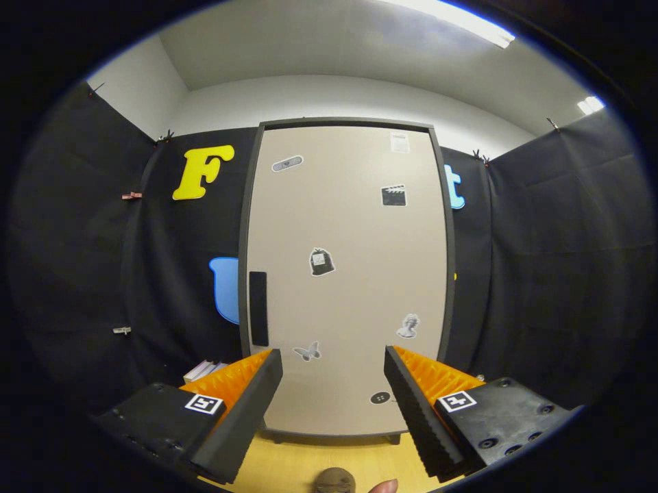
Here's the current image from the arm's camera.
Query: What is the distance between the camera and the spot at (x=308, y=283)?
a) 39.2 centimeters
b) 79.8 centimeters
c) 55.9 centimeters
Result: a) 39.2 centimeters
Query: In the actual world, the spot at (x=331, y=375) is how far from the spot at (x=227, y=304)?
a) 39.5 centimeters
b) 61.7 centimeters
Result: b) 61.7 centimeters
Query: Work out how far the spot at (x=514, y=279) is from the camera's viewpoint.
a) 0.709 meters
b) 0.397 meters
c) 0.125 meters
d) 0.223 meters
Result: a) 0.709 meters
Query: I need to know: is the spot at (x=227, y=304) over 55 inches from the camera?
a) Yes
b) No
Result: b) No
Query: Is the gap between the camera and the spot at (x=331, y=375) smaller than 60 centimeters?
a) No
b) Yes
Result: b) Yes
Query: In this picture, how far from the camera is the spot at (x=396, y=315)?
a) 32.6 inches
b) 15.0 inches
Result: b) 15.0 inches
